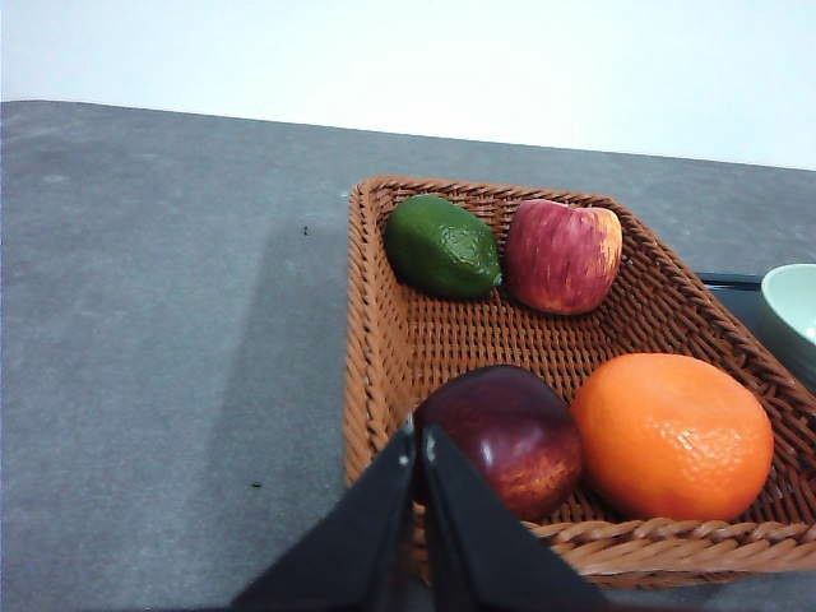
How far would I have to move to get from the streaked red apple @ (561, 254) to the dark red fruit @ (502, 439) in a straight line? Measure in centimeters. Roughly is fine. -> Approximately 17 centimetres
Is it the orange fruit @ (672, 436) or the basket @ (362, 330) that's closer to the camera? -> The orange fruit
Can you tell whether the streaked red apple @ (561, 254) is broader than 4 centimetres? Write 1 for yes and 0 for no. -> 1
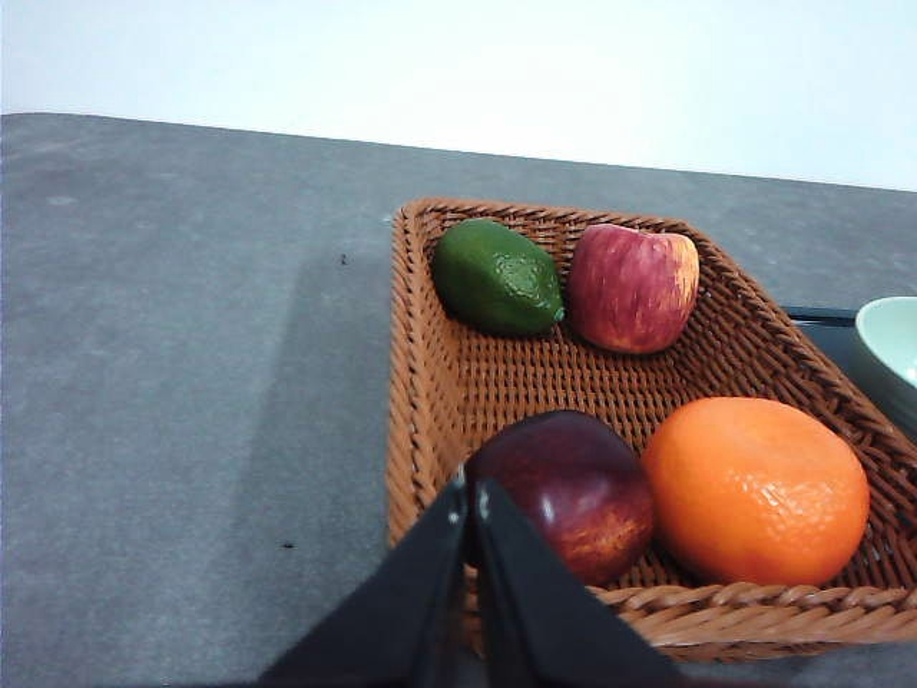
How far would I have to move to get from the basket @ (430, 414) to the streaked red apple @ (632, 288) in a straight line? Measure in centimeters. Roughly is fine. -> Approximately 15 centimetres
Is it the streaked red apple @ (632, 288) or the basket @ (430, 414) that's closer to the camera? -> The basket
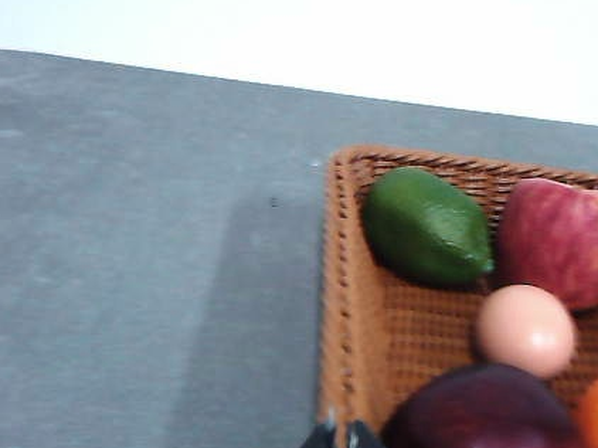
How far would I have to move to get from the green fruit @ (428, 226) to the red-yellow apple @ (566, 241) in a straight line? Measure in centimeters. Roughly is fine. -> Approximately 7 centimetres
